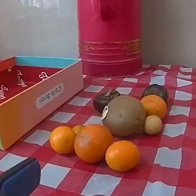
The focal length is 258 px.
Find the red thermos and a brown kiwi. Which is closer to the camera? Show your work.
Red thermos: at (110, 4), depth ≈ 47.3 cm
Brown kiwi: at (126, 119), depth ≈ 29.9 cm
Depths: 29.9 < 47.3
Answer: brown kiwi
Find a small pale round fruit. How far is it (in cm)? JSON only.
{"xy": [152, 125], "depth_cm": 30.9}
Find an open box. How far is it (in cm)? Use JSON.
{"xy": [6, 103], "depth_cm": 27.8}
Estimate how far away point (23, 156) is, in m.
0.275
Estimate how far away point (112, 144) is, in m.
0.256
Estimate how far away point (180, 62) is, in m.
0.635
